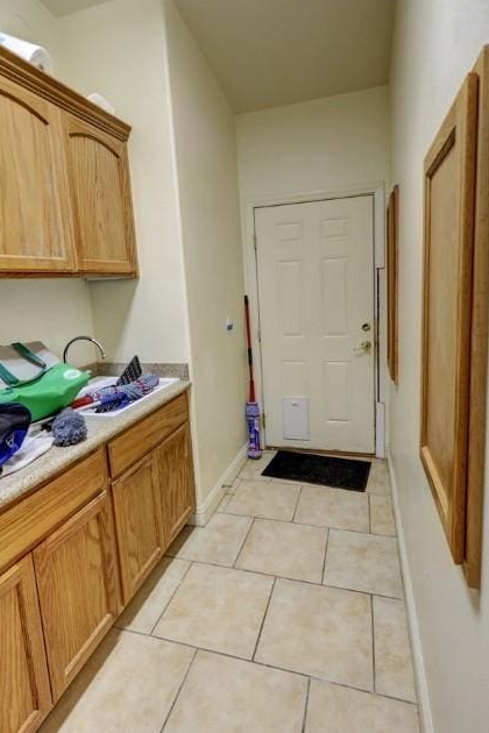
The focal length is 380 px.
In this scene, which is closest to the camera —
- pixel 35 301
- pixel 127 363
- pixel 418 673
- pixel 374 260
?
pixel 418 673

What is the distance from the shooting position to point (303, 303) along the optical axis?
302 cm

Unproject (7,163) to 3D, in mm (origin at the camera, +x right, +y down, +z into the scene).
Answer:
(-879, -756, 1341)

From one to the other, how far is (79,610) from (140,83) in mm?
2389

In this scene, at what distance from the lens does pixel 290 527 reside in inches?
90.4

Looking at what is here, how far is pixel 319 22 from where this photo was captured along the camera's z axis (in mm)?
2024

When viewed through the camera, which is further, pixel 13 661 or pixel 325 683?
pixel 325 683

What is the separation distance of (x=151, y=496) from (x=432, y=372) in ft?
4.45

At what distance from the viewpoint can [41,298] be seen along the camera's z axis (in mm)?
1867

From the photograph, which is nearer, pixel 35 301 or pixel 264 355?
pixel 35 301

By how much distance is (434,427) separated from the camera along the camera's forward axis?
105 cm

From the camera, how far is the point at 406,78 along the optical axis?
155 centimetres

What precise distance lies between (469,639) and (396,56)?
8.22 ft

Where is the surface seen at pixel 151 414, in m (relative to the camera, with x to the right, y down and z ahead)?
(-0.43, 0.22, 1.79)

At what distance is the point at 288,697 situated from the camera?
55.6 inches

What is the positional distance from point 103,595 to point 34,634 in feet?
1.10

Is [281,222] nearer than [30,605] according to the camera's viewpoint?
No

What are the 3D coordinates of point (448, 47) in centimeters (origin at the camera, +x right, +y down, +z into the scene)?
(47, -73, 83)

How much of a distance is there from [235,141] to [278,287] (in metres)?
1.23

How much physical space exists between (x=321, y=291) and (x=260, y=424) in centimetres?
121

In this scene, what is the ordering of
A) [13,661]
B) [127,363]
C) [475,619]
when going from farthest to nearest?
[127,363], [13,661], [475,619]

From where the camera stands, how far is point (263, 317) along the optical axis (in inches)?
124

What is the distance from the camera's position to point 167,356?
215 centimetres
